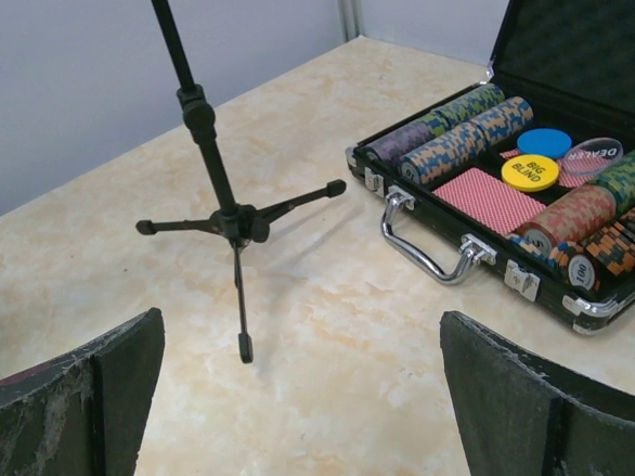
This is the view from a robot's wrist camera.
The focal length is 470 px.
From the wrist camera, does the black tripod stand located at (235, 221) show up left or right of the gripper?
The answer is left.
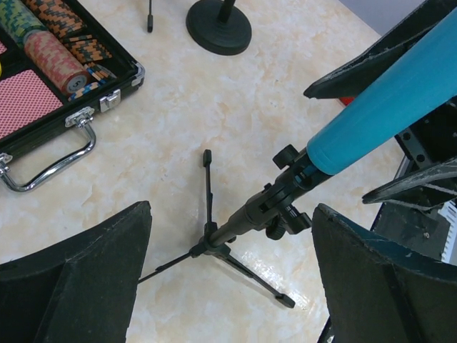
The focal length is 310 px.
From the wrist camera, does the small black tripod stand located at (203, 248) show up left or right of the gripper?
The answer is left.
